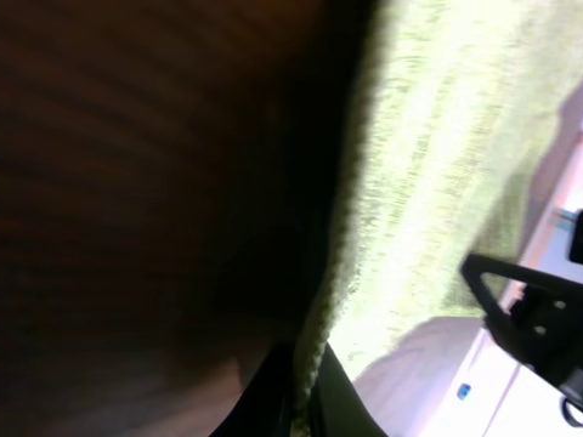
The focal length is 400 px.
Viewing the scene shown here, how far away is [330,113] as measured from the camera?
0.091m

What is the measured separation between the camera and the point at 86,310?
0.061 meters

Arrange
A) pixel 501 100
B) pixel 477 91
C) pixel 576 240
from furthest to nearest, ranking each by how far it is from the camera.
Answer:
pixel 576 240
pixel 501 100
pixel 477 91

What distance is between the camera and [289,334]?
0.113 metres

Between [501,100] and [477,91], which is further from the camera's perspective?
[501,100]

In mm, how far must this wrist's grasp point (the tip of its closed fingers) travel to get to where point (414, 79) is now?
86

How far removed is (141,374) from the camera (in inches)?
2.98

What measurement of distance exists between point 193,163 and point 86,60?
0.022 metres

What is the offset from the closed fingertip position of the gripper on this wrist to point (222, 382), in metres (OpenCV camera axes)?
(-0.018, 0.007, 0.003)

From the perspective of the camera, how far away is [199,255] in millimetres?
75

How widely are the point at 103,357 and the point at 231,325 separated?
0.097 feet

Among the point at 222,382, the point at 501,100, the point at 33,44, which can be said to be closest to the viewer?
the point at 33,44

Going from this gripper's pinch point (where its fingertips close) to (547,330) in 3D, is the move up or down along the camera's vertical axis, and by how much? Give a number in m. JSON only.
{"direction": "down", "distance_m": 0.038}

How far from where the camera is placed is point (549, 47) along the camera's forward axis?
0.711 feet

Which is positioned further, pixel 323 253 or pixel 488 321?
pixel 488 321

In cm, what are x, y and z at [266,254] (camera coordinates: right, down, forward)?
(-0.6, 0.8, 9.1)

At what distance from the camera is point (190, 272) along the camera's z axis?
0.074m

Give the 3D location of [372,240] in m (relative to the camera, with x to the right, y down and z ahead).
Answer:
(0.028, 0.008, 0.134)

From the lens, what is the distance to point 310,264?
0.109m

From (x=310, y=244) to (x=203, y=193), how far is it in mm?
43

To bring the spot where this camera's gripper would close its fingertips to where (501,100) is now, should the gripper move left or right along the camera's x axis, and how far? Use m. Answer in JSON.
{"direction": "right", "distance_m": 0.103}

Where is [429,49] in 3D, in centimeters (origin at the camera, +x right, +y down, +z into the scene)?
(4.1, -5.0, 11.6)

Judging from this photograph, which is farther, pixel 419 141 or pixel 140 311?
pixel 419 141

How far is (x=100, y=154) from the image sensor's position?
5.3 centimetres

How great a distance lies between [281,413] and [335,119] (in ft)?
0.208

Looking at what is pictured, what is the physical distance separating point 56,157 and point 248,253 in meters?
0.044

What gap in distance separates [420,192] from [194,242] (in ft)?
0.350
